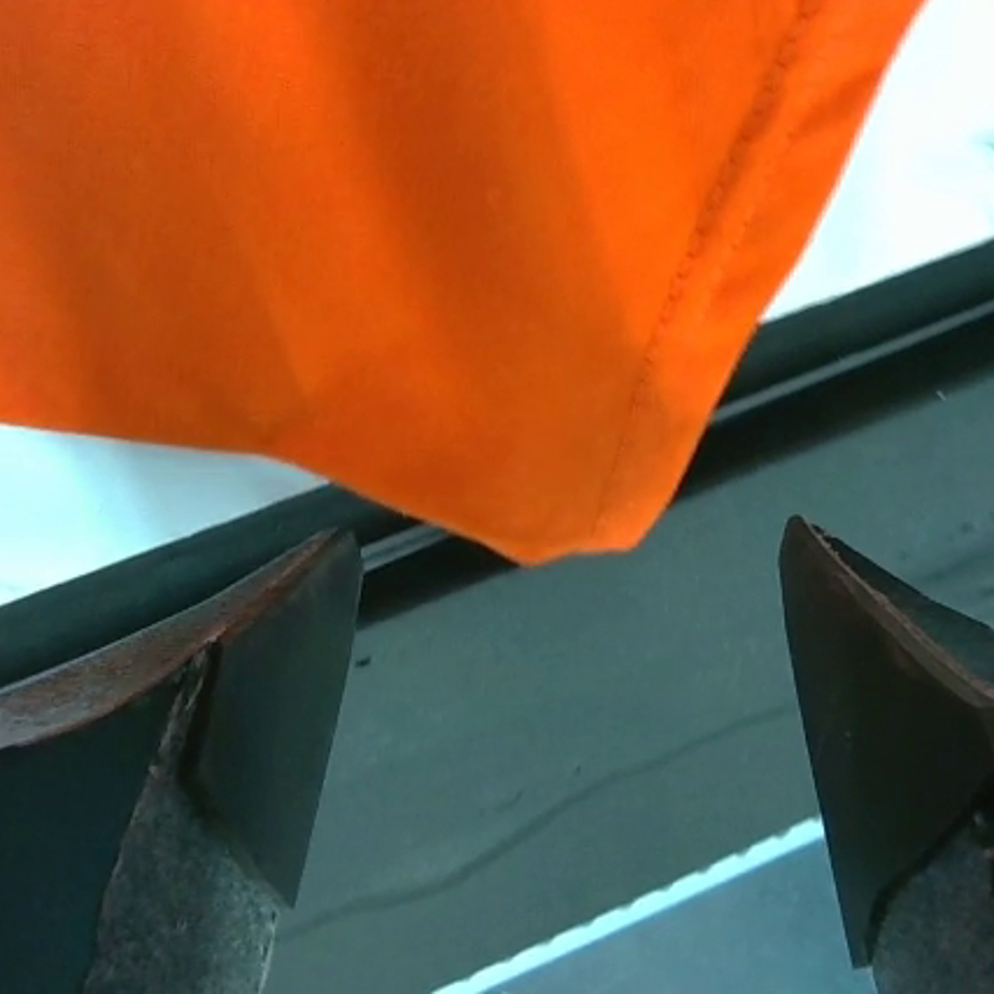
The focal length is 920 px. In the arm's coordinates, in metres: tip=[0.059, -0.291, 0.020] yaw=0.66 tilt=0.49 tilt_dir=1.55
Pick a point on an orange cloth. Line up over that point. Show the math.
Orange cloth: at (413, 189)
Going straight down, the gripper lands at: (546, 522)
Offset right in the image ~ -0.017 m
Offset up in the image ~ 0.058 m
Image right, in the arm's axes = (cos(yaw), sin(yaw)) = (cos(0.66), sin(0.66)) = (0.790, 0.613)
Image up, in the arm's axes = (-sin(yaw), cos(yaw)) = (-0.613, 0.790)
Move = offset right * image right + offset up * image up = -0.017 * (0.790, 0.613) + 0.058 * (-0.613, 0.790) = (-0.049, 0.035) m
Target = tip + move = (0.059, -0.291) + (-0.049, 0.035) = (0.010, -0.256) m
Distance to move = sqrt((-0.049)**2 + 0.035**2) = 0.060 m
Lined up before the move (within 0.02 m)? 0.060 >= 0.02, so no
